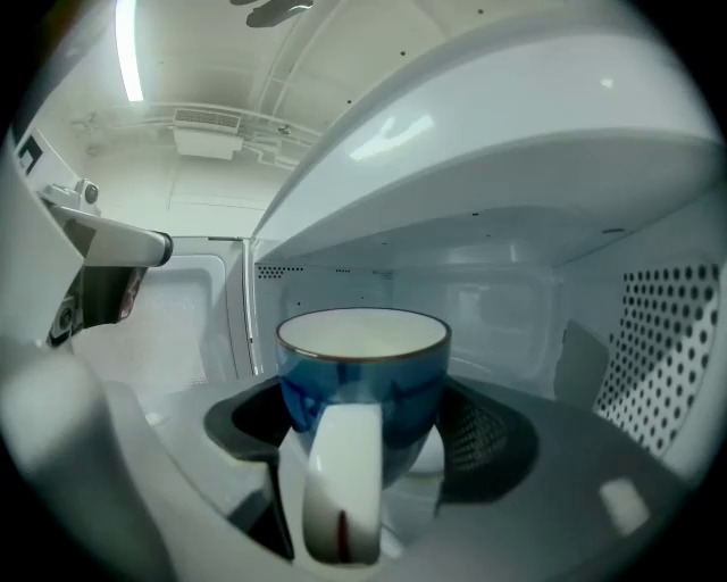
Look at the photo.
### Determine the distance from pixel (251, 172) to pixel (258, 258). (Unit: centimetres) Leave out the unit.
342.1

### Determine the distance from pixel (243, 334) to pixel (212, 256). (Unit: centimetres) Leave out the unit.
10.2

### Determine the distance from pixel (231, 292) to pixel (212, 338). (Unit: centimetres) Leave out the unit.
6.2

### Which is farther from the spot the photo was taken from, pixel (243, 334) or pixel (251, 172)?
pixel (251, 172)

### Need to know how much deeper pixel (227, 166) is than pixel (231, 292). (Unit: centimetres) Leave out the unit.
184.2

